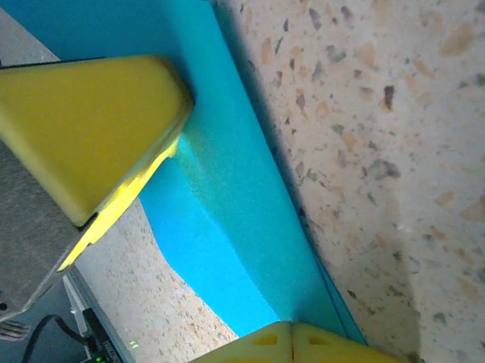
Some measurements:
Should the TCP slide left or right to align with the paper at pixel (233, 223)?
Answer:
Left
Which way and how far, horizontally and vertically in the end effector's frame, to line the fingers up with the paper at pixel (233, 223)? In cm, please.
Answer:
Left by 1.8 centimeters and up by 2.3 centimeters
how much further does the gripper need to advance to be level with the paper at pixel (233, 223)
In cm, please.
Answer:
2.1 centimeters
